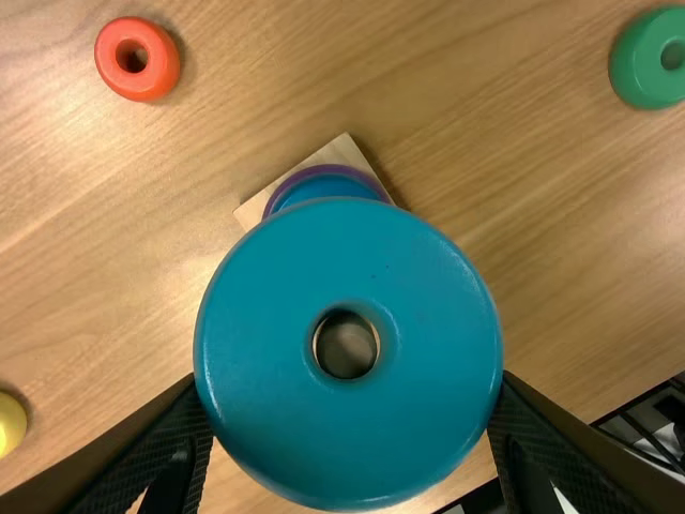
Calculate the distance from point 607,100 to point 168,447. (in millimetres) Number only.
313
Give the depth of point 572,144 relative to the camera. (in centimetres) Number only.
27.4
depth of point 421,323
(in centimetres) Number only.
8.2
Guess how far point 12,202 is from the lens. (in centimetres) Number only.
25.6
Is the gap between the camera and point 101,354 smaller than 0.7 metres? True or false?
True.
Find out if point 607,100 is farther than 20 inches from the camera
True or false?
False.
